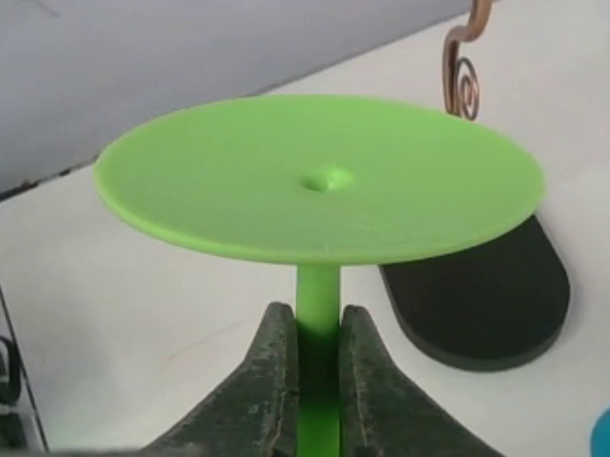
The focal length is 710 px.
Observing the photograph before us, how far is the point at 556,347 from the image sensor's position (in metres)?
0.462

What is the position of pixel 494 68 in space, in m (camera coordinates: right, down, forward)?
(0.178, -0.151, 0.660)

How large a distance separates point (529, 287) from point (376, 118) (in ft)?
1.185

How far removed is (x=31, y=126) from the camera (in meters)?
0.659

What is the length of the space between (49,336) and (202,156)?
0.429m

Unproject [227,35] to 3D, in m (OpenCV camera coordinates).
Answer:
(-0.074, -0.187, 0.692)

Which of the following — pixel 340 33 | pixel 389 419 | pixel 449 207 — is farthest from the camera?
pixel 340 33

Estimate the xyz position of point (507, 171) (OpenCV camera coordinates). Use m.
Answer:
(0.036, -0.010, 0.126)

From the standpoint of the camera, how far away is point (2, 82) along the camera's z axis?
2.037 feet

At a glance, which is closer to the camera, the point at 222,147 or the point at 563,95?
the point at 222,147

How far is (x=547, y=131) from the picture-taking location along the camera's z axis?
59.7 centimetres

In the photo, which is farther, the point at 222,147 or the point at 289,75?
the point at 289,75

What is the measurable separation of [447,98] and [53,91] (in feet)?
1.229

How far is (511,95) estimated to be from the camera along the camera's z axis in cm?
63.2

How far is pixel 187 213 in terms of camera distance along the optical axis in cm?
10.9

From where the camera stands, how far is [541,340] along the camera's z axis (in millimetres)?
448

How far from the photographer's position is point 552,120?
23.81 inches

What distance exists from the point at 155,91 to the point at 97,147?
3.15 inches

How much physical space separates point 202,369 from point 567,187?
1.026 feet

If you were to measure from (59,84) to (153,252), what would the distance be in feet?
0.663

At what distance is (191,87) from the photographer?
0.711 metres

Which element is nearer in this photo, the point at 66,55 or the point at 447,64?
the point at 447,64

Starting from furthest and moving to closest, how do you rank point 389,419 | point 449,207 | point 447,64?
point 447,64
point 449,207
point 389,419
